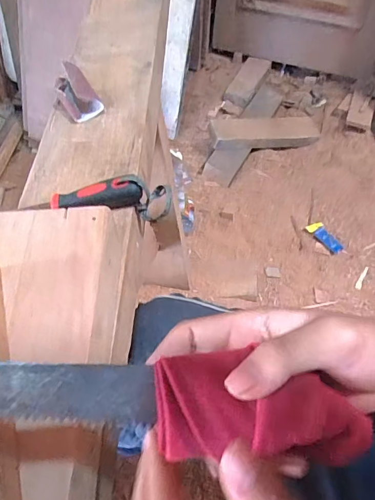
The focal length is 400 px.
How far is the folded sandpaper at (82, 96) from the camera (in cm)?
57.6
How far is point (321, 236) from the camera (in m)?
1.339
